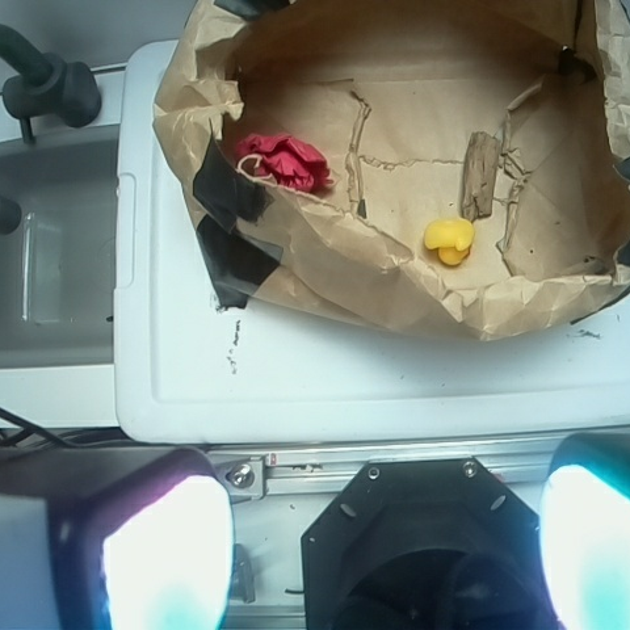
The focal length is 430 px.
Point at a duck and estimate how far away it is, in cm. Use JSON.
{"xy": [446, 239], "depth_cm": 28.2}
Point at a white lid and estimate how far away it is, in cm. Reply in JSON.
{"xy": [407, 369], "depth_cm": 29.6}
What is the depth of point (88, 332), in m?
0.314
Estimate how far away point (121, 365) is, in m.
0.306
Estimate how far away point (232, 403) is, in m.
0.300
